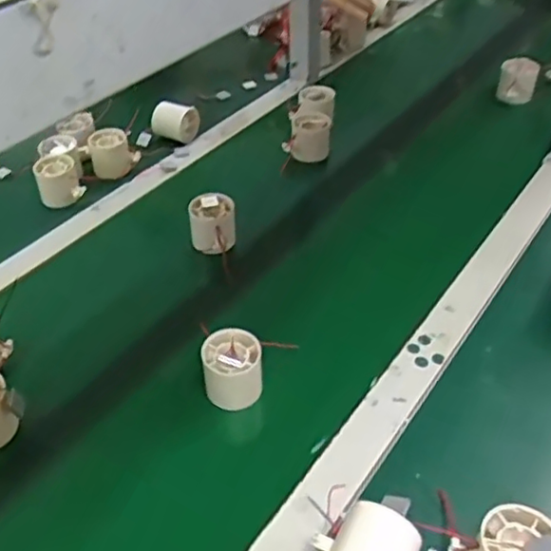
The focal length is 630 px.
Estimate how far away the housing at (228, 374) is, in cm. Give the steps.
Endpoints: (231, 327), (231, 411)
Real size ≈ 7.9 cm
Size in the image = 411 - 327 = 84 px
Distance from the camera = focal length × real size / size in the image = 630 × 7.9 / 84 = 59.2 cm
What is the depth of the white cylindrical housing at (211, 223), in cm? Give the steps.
Endpoints: (211, 192), (211, 254)
Real size ≈ 7.6 cm
Size in the image = 254 - 192 = 62 px
Distance from the camera = focal length × real size / size in the image = 630 × 7.6 / 62 = 77.2 cm
